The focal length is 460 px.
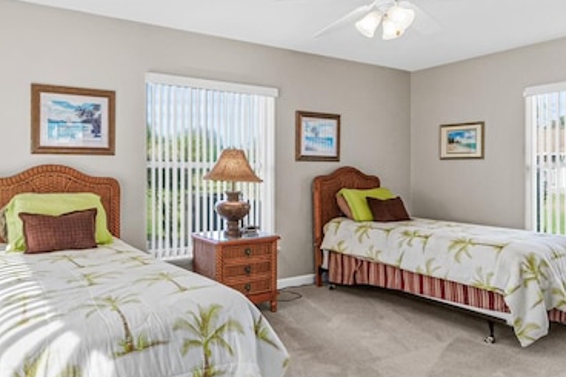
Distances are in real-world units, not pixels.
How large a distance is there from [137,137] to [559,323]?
150 inches

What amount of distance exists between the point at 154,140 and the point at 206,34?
113 cm

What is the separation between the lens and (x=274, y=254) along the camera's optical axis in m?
4.11

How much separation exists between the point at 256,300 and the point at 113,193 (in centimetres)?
154

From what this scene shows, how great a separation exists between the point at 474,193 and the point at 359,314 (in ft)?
7.27

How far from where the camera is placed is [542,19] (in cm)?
400

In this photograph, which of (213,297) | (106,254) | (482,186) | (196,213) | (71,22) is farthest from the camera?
(482,186)

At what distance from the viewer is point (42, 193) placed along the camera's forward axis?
130 inches

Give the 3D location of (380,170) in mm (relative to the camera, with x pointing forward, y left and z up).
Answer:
(5713, -1165, 236)

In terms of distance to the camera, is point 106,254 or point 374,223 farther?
point 374,223

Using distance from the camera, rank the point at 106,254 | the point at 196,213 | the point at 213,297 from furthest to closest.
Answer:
the point at 196,213
the point at 106,254
the point at 213,297

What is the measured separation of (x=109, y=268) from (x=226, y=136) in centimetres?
234

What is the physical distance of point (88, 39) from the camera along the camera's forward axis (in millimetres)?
3552

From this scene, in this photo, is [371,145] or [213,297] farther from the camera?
[371,145]

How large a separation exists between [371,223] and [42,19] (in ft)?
11.4

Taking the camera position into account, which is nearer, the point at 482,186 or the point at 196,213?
the point at 196,213

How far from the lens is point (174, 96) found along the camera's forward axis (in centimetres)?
410

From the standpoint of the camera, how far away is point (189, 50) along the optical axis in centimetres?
412

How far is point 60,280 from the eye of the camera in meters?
2.09

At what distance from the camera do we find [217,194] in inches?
176

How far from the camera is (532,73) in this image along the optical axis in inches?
190

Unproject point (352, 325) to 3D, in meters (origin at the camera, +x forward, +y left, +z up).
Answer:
(3.83, -0.55, -1.11)

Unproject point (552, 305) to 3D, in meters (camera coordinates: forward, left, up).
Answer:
(3.45, -1.87, -0.81)
